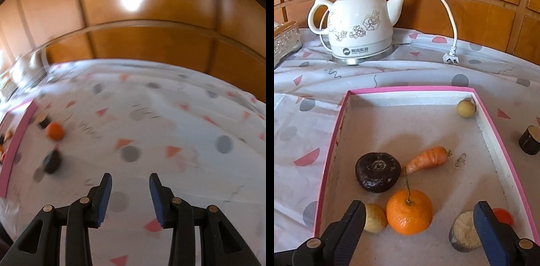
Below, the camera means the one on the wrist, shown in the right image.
> What's the distance from my viewpoint to the white electric kettle at (359, 26) (millimeters)? Just the number.
325
> 60 millimetres: is the dark round fruit at (378, 171) wider than that? (Y/N)
N
